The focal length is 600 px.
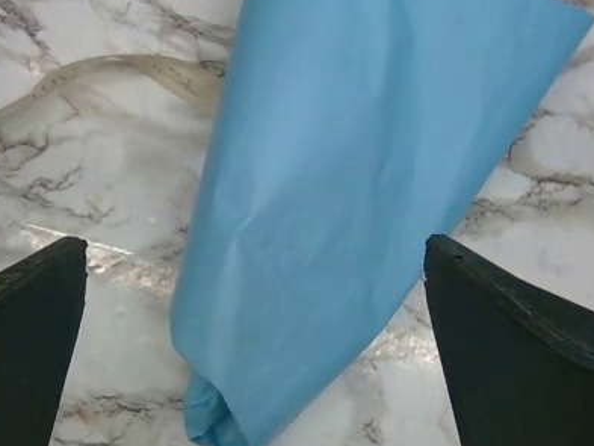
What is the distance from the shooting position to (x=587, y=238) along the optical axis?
1.282ft

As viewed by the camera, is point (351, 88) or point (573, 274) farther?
point (573, 274)

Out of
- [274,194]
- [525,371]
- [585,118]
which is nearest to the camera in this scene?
[525,371]

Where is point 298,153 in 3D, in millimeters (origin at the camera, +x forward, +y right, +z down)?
(277, 1, -33)

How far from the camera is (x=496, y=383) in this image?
104 mm

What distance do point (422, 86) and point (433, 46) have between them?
24 millimetres

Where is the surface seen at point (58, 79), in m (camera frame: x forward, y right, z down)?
(0.348, -0.145, -0.087)

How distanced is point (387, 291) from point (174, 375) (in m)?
0.12

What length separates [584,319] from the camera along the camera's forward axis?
0.09 meters

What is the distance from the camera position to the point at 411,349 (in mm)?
353

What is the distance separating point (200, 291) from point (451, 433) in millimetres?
180

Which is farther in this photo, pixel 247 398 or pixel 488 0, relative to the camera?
pixel 488 0

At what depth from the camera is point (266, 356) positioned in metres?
0.27

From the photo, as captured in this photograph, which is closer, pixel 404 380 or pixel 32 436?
pixel 32 436

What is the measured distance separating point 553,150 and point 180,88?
252 mm

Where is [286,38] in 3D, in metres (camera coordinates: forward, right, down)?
(0.295, -0.005, -0.094)

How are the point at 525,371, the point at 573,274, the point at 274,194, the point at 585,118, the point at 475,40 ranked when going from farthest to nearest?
the point at 585,118 → the point at 573,274 → the point at 475,40 → the point at 274,194 → the point at 525,371

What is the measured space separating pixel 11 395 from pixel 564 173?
377mm

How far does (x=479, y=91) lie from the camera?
1.082ft

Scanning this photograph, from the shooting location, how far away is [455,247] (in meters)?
0.13

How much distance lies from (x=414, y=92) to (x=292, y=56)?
0.242 ft

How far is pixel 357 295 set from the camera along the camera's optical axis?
12.08 inches

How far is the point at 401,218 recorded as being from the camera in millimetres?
317
